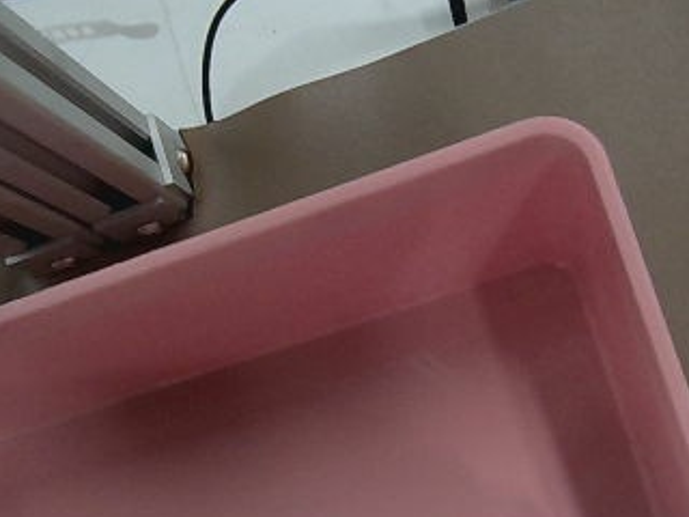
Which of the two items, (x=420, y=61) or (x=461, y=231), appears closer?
(x=461, y=231)

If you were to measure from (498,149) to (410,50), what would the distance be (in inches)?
5.18

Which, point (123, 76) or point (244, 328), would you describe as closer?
point (244, 328)

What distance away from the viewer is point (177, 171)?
0.338 metres

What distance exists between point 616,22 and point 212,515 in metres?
0.212

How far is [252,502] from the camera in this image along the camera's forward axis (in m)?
0.326

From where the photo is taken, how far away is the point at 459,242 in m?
0.279

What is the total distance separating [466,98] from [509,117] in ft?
0.054

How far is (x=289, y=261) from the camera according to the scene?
259 mm

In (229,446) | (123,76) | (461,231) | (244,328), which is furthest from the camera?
(123,76)

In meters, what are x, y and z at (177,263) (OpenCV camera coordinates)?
(-0.040, 0.001, 0.240)

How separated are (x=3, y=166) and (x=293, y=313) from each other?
0.093 metres

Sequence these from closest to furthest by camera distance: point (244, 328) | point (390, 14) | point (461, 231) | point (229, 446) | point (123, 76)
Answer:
point (461, 231), point (244, 328), point (229, 446), point (390, 14), point (123, 76)

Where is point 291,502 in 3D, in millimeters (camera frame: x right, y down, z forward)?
(-17, 80, 323)

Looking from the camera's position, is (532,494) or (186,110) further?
(186,110)

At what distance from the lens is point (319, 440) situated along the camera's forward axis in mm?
325

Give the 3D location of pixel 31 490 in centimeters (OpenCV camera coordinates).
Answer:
(-11.0, 8.1, 34.8)

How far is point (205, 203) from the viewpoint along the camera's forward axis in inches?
13.75

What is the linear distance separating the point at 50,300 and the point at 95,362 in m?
0.057

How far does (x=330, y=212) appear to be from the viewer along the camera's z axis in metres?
0.234

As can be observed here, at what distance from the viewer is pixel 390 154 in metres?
0.342

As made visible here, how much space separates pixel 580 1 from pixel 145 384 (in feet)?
0.639

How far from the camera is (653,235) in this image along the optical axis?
1.030ft
